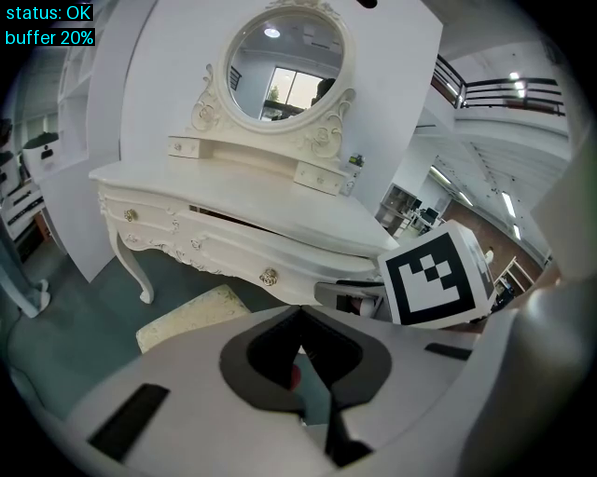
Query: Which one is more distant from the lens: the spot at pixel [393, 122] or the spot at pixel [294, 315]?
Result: the spot at pixel [393, 122]
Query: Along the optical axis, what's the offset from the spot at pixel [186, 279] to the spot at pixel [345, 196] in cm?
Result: -21.6 centimeters
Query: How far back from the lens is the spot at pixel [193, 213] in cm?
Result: 25.6 centimeters
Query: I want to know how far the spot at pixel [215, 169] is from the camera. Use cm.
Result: 38.6 centimeters
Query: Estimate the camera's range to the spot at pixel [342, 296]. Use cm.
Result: 14.3 centimeters
